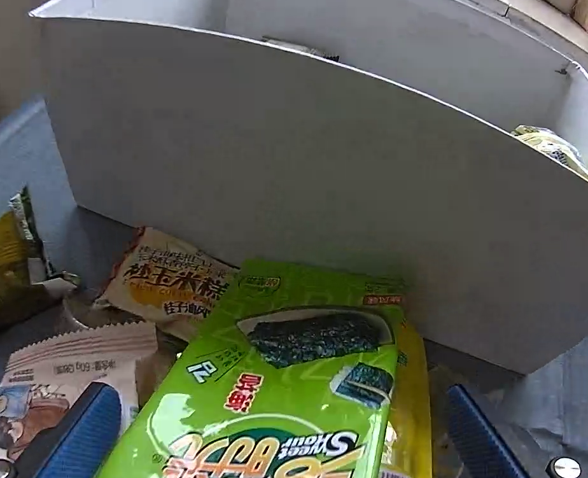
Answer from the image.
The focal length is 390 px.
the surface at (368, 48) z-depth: 11.0 inches.
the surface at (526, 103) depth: 10.2 inches.
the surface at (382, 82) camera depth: 4.1 inches.
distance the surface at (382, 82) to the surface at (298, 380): 3.6 inches.
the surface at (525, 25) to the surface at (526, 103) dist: 3.4 inches.
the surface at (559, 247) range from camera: 4.8 inches.
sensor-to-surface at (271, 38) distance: 11.8 inches.
